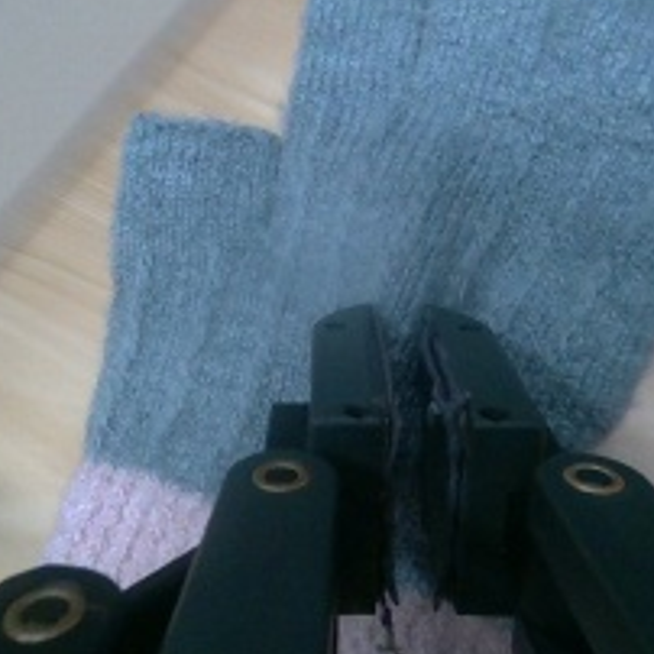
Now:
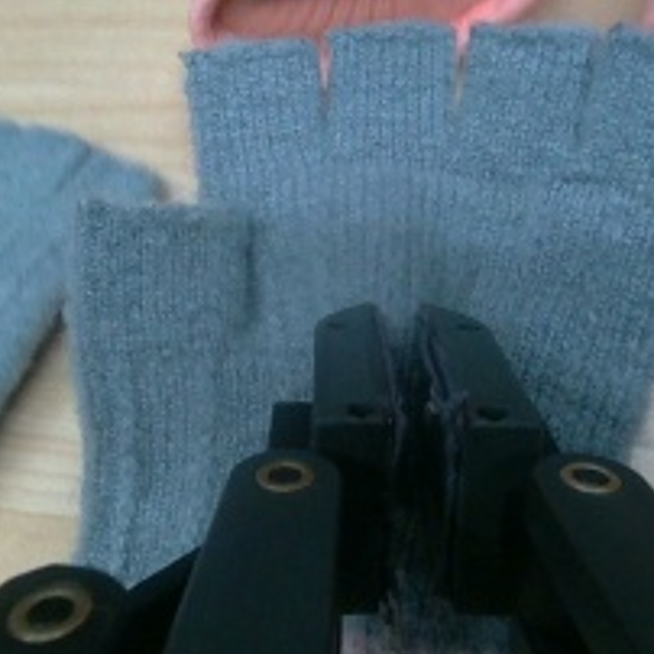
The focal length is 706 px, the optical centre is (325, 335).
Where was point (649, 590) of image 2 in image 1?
on the gripper
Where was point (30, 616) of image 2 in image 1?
on the gripper
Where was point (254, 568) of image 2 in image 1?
on the gripper
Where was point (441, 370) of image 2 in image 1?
on the gripper
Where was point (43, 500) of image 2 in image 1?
out of view
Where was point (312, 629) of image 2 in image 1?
on the gripper
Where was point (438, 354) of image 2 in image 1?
on the gripper
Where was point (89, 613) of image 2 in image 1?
on the gripper
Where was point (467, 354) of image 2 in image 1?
on the gripper
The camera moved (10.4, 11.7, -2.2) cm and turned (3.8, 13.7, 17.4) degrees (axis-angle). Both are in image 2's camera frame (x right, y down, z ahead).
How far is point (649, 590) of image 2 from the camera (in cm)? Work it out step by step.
Same point in image 1: it moves with the camera, so can't triangulate
Depth ≈ 5.4 cm
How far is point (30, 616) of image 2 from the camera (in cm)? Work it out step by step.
Same point in image 1: it moves with the camera, so can't triangulate
Depth ≈ 5.6 cm
